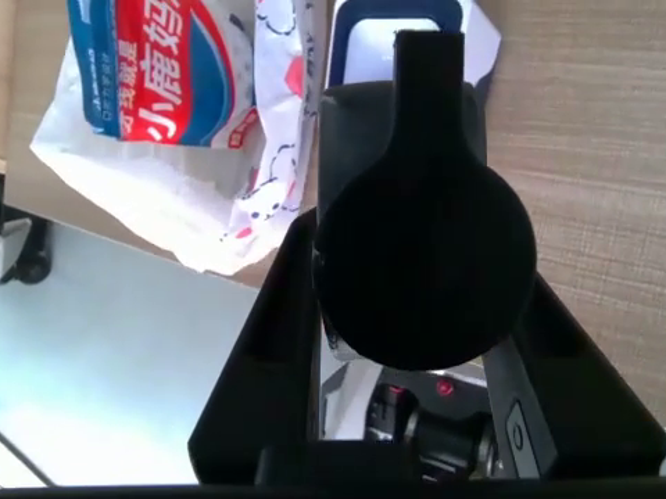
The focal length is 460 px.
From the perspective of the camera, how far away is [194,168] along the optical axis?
43.1cm

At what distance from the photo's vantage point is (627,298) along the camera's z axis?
0.258 m

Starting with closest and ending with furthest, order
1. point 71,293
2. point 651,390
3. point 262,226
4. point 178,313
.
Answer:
point 651,390
point 262,226
point 178,313
point 71,293

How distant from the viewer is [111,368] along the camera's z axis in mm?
1981

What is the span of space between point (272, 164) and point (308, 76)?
0.204ft

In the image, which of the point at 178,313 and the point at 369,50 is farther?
the point at 178,313

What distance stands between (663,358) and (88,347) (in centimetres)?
226.7

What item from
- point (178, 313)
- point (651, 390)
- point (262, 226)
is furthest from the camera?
point (178, 313)

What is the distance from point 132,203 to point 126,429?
6.009 feet

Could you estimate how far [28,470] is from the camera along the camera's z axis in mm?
2417

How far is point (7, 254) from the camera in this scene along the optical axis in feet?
6.783

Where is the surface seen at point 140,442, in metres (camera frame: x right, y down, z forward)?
(-0.771, 0.782, 1.869)

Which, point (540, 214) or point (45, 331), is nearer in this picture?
point (540, 214)

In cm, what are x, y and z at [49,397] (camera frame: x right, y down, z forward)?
(-137.5, 71.9, 226.6)

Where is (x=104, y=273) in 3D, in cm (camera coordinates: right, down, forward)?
(-98.2, 10.3, 200.9)

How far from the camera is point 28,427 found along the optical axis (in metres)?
2.380

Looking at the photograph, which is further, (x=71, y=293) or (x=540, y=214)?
(x=71, y=293)

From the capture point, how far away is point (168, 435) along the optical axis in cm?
177.4

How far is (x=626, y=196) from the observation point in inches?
10.14

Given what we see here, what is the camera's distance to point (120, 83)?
31.5 centimetres

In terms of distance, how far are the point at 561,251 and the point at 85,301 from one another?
2223 millimetres

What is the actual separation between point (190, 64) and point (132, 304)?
1.739 metres

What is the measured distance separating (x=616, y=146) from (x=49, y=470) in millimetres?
2772
